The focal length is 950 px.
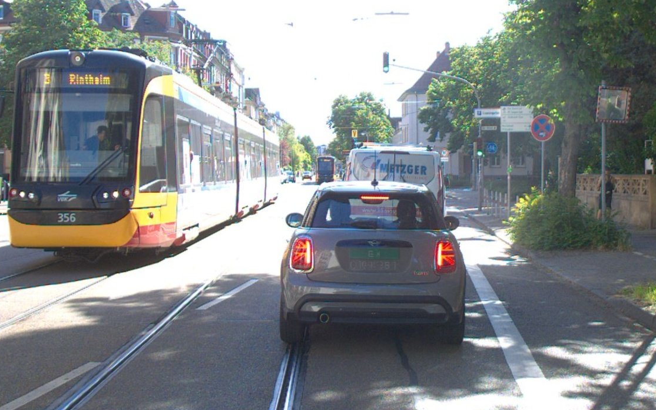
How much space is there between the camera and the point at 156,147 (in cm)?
1692

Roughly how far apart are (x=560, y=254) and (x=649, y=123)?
529cm

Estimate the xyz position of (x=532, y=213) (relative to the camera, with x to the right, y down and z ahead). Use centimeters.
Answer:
(457, 18, 2099)

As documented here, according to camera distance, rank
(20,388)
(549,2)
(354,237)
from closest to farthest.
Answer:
(20,388) → (354,237) → (549,2)

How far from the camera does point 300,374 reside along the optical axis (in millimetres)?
8158

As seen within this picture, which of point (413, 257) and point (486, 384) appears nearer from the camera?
point (486, 384)

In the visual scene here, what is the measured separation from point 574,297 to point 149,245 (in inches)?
299

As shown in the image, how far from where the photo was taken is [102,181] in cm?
1558

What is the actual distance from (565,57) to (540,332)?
11883 mm

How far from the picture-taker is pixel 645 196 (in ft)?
84.8

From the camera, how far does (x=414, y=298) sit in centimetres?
817

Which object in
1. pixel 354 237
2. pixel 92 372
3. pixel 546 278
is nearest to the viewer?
pixel 92 372

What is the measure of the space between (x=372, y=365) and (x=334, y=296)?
71cm

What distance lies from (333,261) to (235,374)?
58.4 inches

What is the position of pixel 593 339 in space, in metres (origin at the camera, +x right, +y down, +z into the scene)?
(2.64, 1.27, 9.33)

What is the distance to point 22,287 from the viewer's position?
1320 centimetres

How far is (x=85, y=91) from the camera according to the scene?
16230 mm

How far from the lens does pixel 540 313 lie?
36.2 feet

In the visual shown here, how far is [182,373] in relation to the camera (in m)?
7.46

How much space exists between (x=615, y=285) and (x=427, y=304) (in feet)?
20.6

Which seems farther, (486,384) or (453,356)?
(453,356)

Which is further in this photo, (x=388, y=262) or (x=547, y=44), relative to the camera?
(x=547, y=44)

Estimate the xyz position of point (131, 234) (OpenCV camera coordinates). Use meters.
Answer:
(-3.14, 0.44, 15.52)
